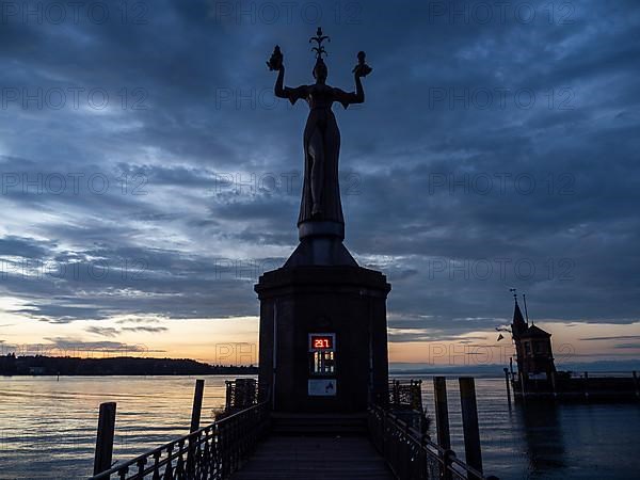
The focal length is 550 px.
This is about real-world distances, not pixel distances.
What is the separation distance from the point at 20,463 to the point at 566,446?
34.3 m

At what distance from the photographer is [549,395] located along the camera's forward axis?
2638 inches

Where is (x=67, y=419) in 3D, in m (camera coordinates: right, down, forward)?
(-25.76, 18.35, 55.81)

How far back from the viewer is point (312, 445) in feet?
47.0

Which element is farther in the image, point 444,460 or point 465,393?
point 465,393

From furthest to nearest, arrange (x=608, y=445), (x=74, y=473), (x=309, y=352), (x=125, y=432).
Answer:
(x=125, y=432)
(x=608, y=445)
(x=74, y=473)
(x=309, y=352)

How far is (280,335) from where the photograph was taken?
18766mm

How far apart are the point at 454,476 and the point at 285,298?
1312cm

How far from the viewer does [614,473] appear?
2811 cm

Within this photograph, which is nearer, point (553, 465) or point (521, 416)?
point (553, 465)

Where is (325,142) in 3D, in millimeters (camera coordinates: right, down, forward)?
(229, -3813, 21359)

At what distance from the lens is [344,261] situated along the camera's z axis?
20.2 m

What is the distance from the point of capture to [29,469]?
29.8 meters

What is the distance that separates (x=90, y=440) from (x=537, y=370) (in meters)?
53.6

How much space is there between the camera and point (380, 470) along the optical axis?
35.6 ft

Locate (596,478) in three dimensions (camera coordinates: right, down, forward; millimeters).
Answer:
(13624, 11734, 26906)

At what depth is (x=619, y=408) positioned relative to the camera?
61344mm

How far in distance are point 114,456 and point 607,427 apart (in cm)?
3858

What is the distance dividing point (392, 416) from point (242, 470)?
3204 mm

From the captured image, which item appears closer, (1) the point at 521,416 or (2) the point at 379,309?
(2) the point at 379,309

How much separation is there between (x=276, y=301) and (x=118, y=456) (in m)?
20.0

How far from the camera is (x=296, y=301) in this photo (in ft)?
60.9

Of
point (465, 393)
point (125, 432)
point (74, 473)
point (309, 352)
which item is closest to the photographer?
point (465, 393)
